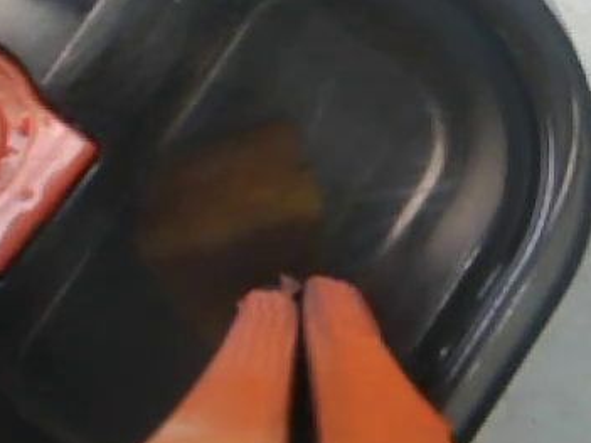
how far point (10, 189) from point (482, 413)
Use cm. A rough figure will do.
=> approximately 8 centimetres
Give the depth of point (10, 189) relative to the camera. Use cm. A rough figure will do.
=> approximately 13 centimetres
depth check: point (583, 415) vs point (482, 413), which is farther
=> point (583, 415)
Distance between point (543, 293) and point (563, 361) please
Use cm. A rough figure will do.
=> approximately 8 centimetres
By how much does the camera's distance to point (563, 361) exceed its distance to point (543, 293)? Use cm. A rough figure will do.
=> approximately 7 centimetres
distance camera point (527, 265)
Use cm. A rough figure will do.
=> approximately 13 centimetres
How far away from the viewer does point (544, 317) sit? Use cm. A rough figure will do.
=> approximately 13 centimetres
